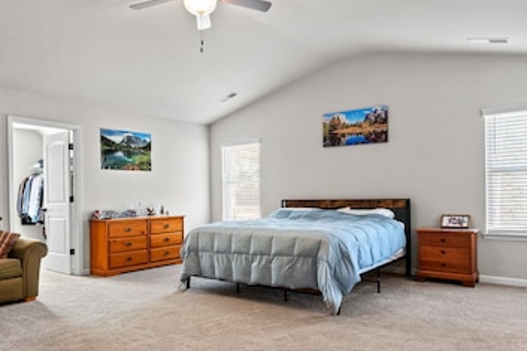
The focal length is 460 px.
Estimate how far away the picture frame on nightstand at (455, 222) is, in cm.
556.8
